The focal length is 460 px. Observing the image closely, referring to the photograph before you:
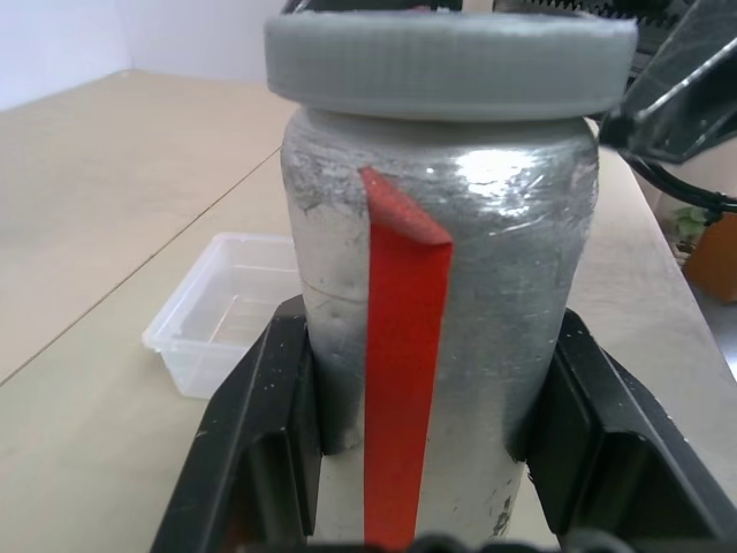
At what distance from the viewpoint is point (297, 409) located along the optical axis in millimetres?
63

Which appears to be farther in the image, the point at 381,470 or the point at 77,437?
the point at 77,437

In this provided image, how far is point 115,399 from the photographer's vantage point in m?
0.232

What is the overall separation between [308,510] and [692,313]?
0.324m

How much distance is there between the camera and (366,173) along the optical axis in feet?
0.181

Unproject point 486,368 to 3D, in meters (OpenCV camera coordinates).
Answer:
(0.015, 0.012, 0.062)

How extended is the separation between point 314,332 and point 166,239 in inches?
13.09

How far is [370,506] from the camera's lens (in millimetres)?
76

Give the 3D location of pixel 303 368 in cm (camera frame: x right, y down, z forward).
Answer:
(-1.1, 1.4, 6.9)

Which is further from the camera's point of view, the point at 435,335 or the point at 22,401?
the point at 22,401

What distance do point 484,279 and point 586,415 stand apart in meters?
0.025

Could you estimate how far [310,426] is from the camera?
70 mm

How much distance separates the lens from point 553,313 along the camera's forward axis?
63 millimetres

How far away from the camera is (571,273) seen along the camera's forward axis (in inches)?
2.49

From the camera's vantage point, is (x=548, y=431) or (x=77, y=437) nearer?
(x=548, y=431)

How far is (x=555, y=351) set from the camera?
72 mm
